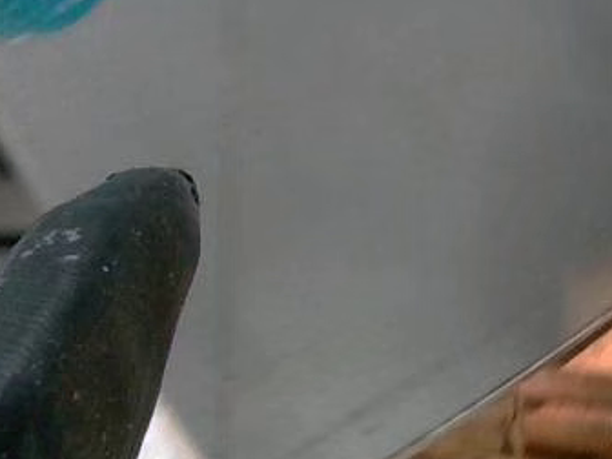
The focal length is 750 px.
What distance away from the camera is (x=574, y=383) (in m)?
0.735

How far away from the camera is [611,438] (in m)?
0.770

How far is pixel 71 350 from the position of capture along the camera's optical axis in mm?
67

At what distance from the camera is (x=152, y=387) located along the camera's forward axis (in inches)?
3.55

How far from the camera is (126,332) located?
0.078 meters

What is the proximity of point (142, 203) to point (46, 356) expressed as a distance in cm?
2.8

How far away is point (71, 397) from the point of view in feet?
0.222

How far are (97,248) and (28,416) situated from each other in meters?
0.019

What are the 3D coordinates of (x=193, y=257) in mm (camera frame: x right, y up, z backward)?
(-15, -4, -104)

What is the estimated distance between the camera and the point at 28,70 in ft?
0.938

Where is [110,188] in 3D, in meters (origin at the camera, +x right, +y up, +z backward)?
(-0.023, 0.005, -0.092)

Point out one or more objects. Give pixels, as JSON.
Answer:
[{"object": "door", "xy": [401, 8]}]

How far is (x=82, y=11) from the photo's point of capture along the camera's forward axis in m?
0.284

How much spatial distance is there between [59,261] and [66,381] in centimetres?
1.2

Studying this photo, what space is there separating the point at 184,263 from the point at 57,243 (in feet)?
0.081
